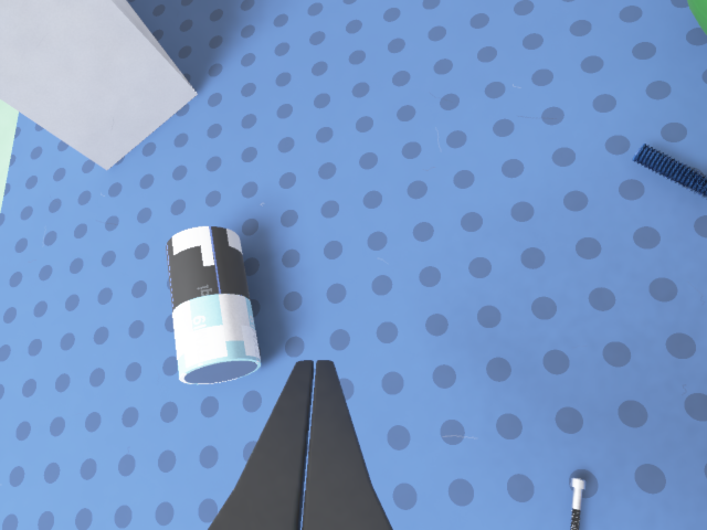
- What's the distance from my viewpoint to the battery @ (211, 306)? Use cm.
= 21
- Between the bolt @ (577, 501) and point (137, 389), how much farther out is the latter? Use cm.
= 7
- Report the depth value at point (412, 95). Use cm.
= 25
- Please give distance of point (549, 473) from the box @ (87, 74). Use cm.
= 27
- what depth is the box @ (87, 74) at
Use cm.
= 25
